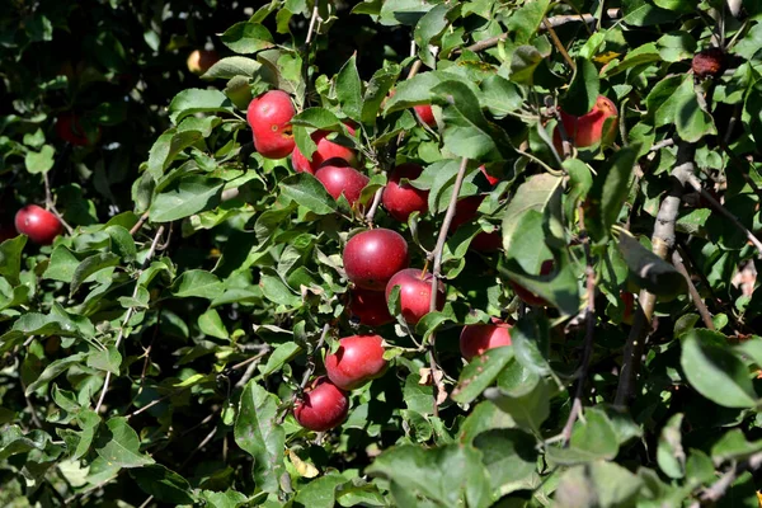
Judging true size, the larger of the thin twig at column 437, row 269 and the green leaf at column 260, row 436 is the thin twig.
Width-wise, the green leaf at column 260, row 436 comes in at 5 centimeters.
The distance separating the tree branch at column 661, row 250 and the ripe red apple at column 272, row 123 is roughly 45 centimeters.
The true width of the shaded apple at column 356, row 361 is 7 centimeters.
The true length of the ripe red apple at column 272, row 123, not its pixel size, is 7 centimeters.
